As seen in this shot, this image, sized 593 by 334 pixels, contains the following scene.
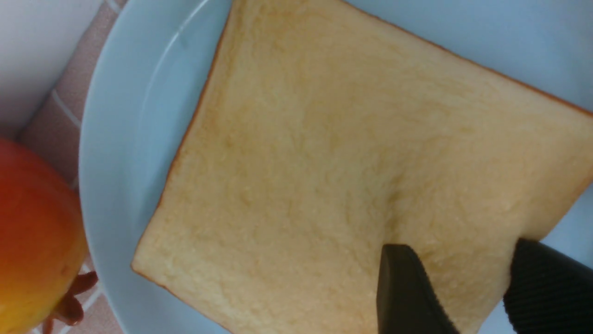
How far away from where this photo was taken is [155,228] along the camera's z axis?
0.467 feet

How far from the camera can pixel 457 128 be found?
0.407 ft

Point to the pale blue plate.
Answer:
[125, 138]

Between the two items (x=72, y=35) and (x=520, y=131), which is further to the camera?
(x=72, y=35)

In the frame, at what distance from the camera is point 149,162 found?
159 mm

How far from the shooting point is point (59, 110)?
18.0 centimetres

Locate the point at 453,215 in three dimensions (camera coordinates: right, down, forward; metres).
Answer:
(0.046, 0.013, 0.125)

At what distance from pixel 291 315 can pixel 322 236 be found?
2.8cm

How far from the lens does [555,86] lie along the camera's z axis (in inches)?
4.93

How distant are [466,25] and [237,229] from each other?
0.316 feet

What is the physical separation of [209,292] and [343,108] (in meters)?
0.075

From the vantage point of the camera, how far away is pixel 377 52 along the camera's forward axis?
0.127m

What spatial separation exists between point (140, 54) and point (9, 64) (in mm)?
63

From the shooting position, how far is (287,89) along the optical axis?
0.132m

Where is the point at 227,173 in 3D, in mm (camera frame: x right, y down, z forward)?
(-24, 0, 137)

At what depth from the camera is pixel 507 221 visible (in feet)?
0.403
